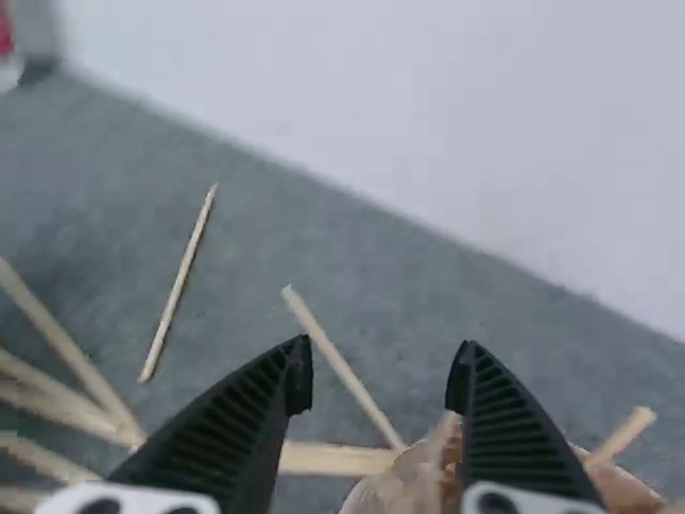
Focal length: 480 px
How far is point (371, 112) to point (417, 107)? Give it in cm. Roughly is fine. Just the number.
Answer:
5
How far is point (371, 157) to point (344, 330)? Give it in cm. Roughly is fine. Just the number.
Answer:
20
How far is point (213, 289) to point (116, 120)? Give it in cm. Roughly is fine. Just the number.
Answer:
24
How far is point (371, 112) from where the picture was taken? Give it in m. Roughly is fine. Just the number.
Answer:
0.47
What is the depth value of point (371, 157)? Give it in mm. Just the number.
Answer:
497
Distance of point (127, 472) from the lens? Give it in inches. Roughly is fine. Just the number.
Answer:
3
